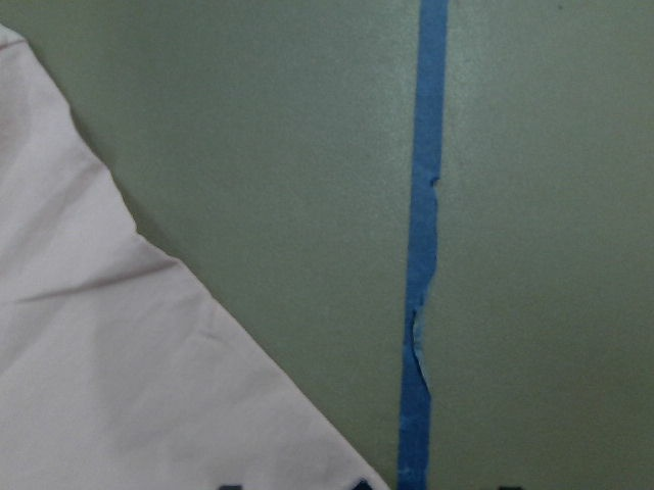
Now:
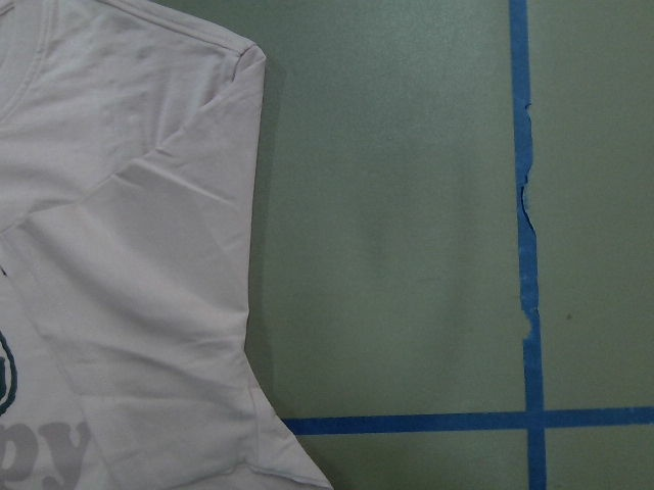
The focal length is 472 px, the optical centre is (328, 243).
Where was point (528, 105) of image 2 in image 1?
[436, 180]
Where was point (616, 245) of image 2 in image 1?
[566, 430]
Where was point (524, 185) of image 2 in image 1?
[418, 308]
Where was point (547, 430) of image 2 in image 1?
out of view
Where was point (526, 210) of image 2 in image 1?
[417, 352]
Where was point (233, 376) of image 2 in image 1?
out of view
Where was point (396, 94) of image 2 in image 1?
[233, 140]
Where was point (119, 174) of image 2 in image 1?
out of view
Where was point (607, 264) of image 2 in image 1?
[548, 463]
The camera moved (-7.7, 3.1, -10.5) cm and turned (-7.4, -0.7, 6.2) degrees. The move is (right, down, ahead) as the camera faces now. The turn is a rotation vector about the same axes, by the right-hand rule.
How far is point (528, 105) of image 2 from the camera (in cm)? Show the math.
Same point in image 1: (436, 180)
Lens distortion: small
With the camera's turn undone = (436, 180) rotated by (7.4, 0.7, -6.2) degrees = (434, 104)
Disparity in x = 434 - 528 = -94 px
Pixels from centre = 434 - 328 = 106 px
Depth = (focal length × move right - pixels from centre × move ahead) / disparity = (472 × (-7.7) - 106 × (-10.5)) / (-94) = (-3634.4 - (-1113)) / (-94) = -2521.4 / (-94) = 26.8 cm
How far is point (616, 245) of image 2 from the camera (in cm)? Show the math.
Same point in image 1: (566, 430)
Lens distortion: small
With the camera's turn undone = (566, 430) rotated by (7.4, 0.7, -6.2) degrees = (579, 338)
Disparity in y = 338 - 245 = 93 px
Pixels from centre = 338 - 243 = 95 px
Depth = (focal length × move down - pixels from centre × move ahead) / disparity = (472 × 3.1 - 95 × (-10.5)) / 93 = (1463.2 - (-997.5)) / 93 = 2460.7 / 93 = 26.5 cm
